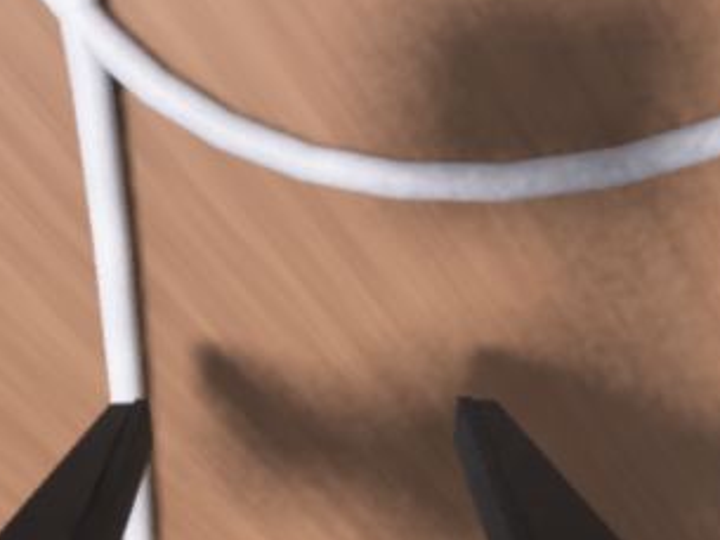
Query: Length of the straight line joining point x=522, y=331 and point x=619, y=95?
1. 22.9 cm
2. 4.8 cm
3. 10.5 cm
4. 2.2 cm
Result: 2
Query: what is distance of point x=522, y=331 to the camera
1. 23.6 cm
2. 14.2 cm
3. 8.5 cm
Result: 2
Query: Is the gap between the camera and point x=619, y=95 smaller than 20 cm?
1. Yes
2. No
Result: 1
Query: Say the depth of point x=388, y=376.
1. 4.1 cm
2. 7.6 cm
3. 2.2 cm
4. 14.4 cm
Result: 4
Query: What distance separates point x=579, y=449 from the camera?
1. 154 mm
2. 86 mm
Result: 1
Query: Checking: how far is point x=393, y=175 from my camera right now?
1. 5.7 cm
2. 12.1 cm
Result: 2
